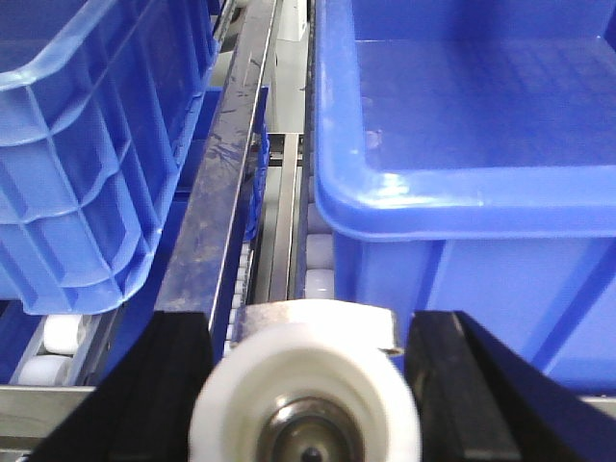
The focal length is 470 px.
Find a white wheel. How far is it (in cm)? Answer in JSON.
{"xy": [64, 333], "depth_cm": 32.9}
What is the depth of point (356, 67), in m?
0.208
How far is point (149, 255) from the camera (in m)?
0.335
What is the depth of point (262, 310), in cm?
12.7
